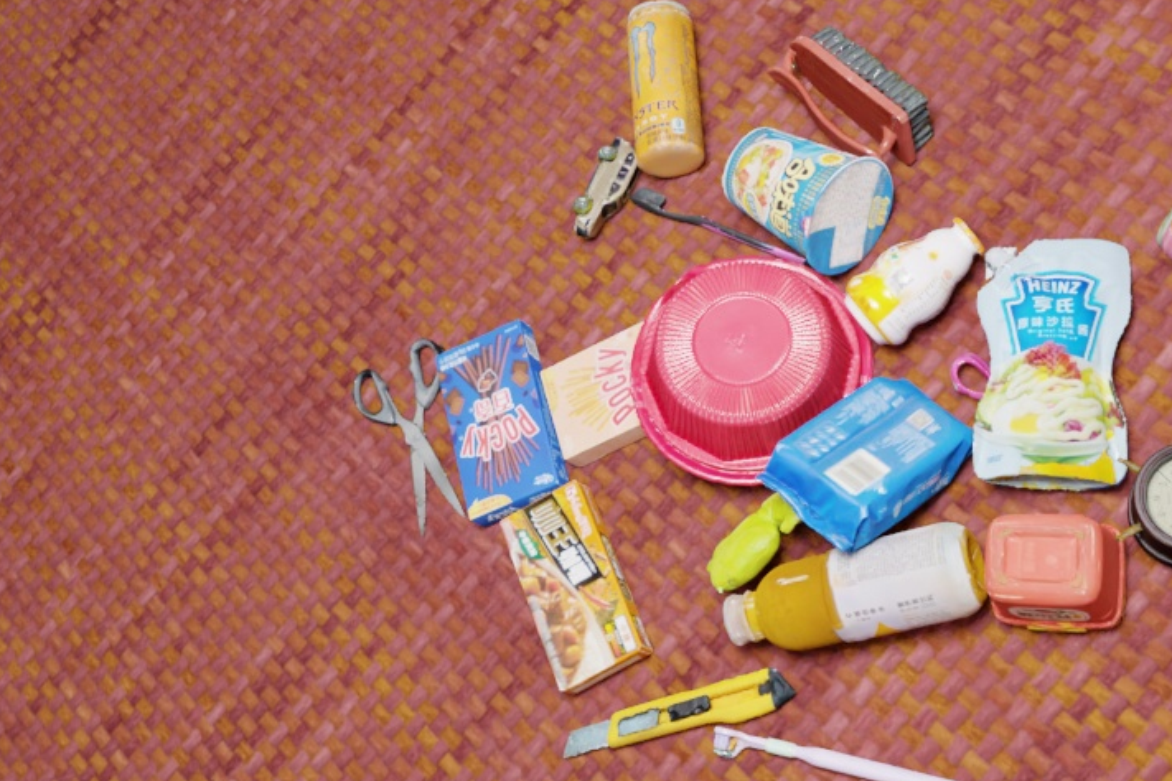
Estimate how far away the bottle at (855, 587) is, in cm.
108.4
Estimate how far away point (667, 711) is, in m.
1.12
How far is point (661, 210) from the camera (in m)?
1.25
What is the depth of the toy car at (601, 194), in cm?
128.9
